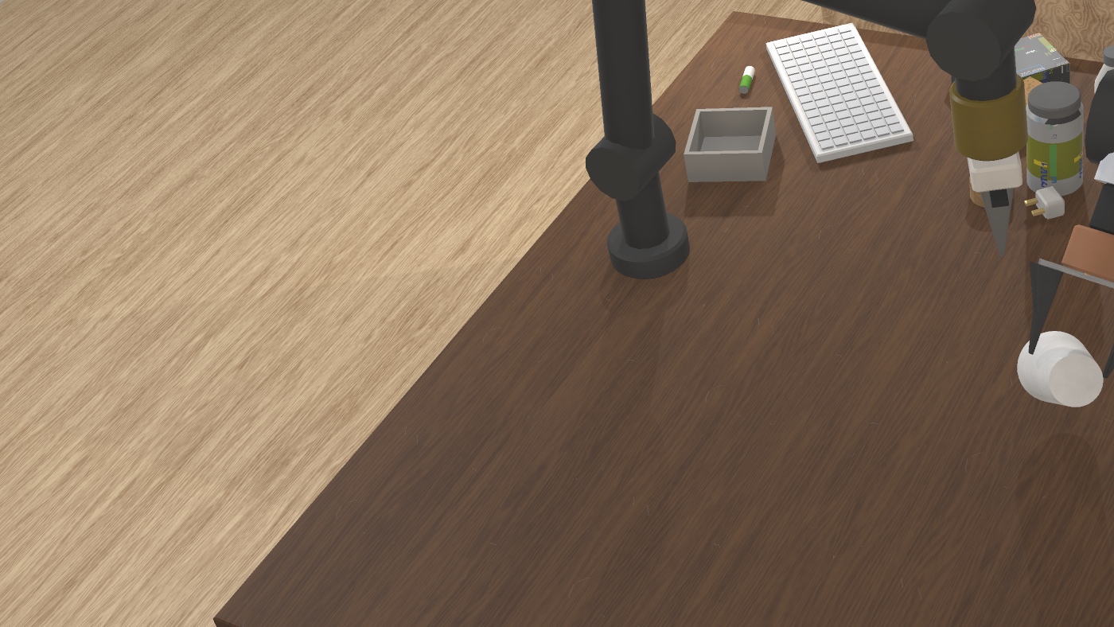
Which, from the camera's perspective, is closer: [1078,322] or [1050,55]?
[1078,322]

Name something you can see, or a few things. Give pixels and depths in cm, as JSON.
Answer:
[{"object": "cup", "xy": [1060, 371], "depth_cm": 177.0}, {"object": "charger", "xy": [1047, 203], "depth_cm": 211.7}]

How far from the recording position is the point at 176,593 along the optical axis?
2.817 metres

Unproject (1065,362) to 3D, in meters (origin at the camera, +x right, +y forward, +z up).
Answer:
(0.518, 1.769, -0.050)

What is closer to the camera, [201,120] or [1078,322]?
[1078,322]

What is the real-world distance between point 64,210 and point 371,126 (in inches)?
26.96

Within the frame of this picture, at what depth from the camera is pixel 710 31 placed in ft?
12.504

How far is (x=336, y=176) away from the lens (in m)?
3.653

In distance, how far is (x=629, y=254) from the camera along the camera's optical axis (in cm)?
217.9

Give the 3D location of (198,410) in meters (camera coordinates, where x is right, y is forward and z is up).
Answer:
(-0.650, 3.155, -0.177)

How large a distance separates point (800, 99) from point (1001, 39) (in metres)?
0.736

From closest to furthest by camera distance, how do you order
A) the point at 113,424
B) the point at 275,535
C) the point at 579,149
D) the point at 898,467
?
the point at 898,467
the point at 275,535
the point at 113,424
the point at 579,149

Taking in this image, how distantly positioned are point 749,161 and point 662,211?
18.7 cm

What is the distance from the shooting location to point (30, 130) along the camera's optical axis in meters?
4.037

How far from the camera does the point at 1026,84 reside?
7.514 ft

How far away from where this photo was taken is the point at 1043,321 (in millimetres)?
1807

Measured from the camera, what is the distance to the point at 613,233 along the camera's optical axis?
2.217 metres

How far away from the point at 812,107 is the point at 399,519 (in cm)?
85.1
